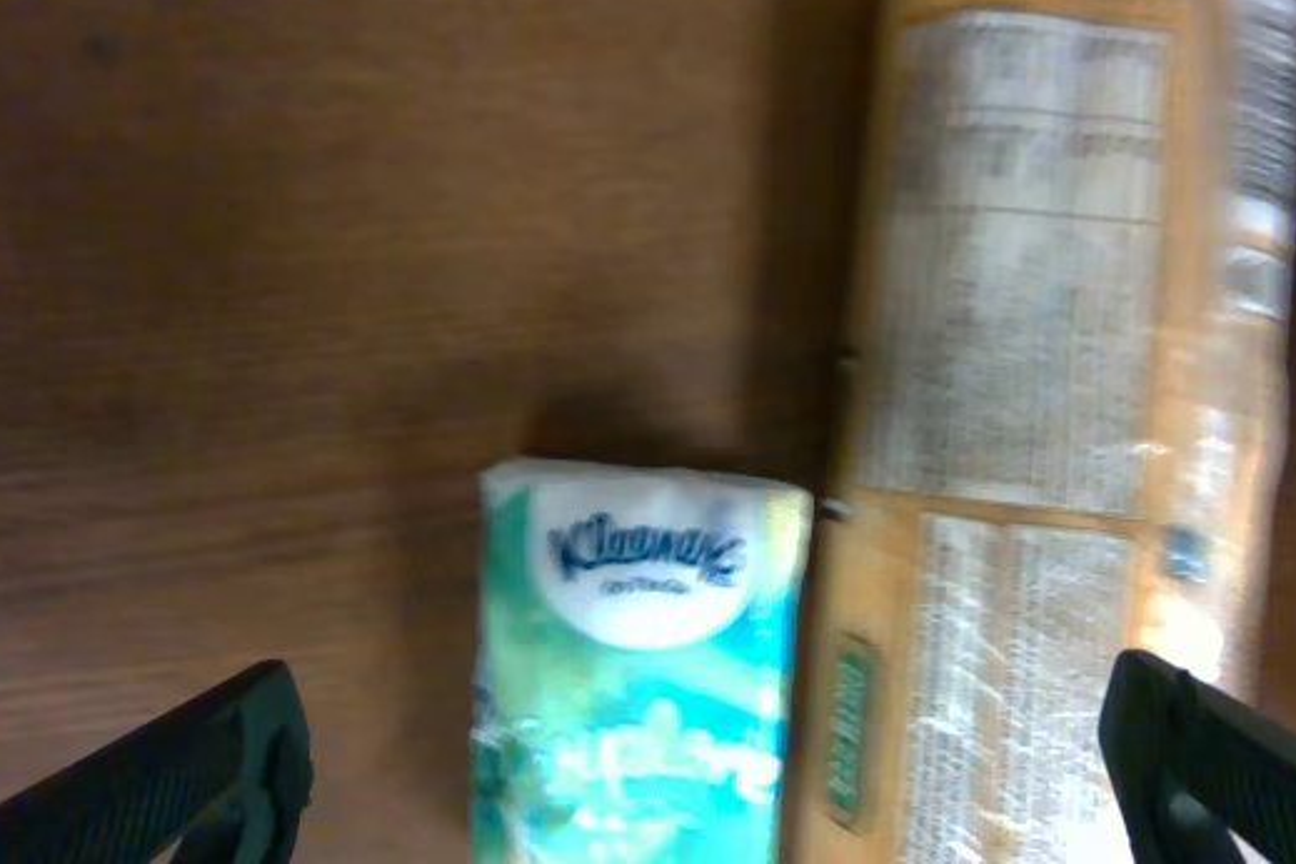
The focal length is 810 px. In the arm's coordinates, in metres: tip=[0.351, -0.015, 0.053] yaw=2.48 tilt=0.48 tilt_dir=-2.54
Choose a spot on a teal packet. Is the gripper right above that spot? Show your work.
Teal packet: pixel (643, 560)
Where the gripper would land: (676, 641)
Gap right in the picture: about -0.006 m
Gap up in the picture: about 0.012 m
Picture right, in the arm's axes = (cos(yaw), sin(yaw)) = (cos(2.48), sin(2.48)) = (-0.789, 0.614)
Picture up, in the arm's axes = (-sin(yaw), cos(yaw)) = (-0.614, -0.789)
Move = gap right * picture right + gap up * picture up = -0.006 * (-0.789, 0.614) + 0.012 * (-0.614, -0.789) = (-0.003, -0.013) m
Target = tip + move = (0.351, -0.015) + (-0.003, -0.013) = (0.348, -0.028) m
Length of the move = sqrt((-0.003)^2 + (-0.013)^2) = 0.013 m
Lined up (within 0.02 m)? 0.013 < 0.02, so yes
